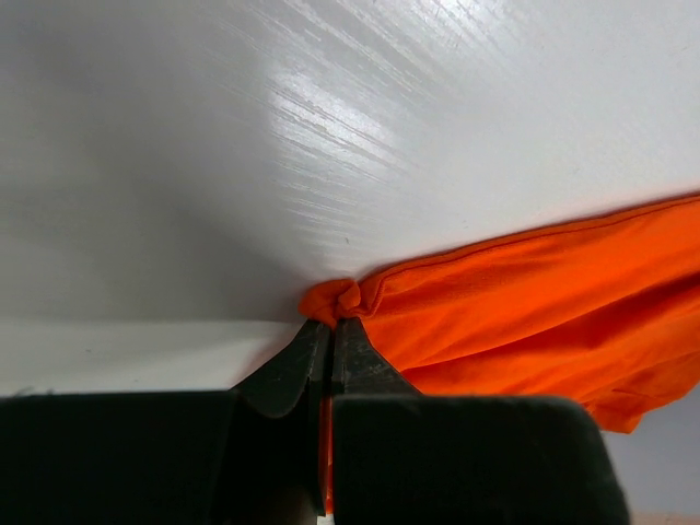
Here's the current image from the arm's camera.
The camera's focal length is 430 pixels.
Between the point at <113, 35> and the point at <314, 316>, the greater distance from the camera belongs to the point at <314, 316>.
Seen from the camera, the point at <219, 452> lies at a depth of thirty-four millimetres.
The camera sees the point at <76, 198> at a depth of eighty-four millimetres.
